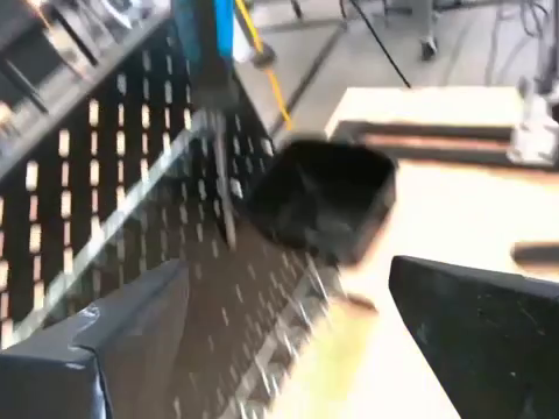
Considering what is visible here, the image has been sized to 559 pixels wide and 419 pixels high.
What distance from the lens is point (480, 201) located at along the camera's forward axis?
571 millimetres

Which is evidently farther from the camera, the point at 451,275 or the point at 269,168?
the point at 269,168

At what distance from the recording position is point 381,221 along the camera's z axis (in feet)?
0.993

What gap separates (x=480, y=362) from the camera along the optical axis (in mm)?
74

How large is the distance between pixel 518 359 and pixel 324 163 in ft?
0.980

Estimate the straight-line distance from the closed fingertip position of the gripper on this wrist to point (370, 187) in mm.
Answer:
241

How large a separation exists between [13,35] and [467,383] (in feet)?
9.393

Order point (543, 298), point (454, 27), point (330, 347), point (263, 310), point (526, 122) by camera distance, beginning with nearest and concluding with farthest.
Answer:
1. point (543, 298)
2. point (263, 310)
3. point (330, 347)
4. point (526, 122)
5. point (454, 27)

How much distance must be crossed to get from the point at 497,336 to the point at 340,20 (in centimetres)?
308.3

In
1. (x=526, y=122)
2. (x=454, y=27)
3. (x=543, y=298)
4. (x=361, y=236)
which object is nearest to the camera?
(x=543, y=298)

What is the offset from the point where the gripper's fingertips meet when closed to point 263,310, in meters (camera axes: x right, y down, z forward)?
(-0.021, 0.090, 0.301)

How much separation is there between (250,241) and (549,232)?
0.404 m

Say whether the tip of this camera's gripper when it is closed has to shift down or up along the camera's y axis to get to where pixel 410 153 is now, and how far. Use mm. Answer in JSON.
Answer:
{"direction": "up", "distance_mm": 117}

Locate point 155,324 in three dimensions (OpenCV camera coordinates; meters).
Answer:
(-0.027, 0.025, 0.080)

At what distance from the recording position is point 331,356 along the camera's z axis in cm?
50.1

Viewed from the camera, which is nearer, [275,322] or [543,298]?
[543,298]

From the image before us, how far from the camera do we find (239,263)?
0.360m

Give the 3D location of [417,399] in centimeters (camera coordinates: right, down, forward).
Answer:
(15.8, 21.9, 43.7)

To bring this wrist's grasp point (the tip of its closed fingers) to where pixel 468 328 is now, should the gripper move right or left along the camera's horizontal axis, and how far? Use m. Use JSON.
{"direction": "right", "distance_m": 0.034}

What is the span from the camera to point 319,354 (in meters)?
0.508

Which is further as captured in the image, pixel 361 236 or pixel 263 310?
pixel 263 310

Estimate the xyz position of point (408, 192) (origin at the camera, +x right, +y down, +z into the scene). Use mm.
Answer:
(208, -27, 627)

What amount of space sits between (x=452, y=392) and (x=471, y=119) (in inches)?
26.83

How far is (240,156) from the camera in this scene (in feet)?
1.080

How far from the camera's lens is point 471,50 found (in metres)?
2.127

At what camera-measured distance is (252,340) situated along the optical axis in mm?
405

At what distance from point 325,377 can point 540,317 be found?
1.533ft
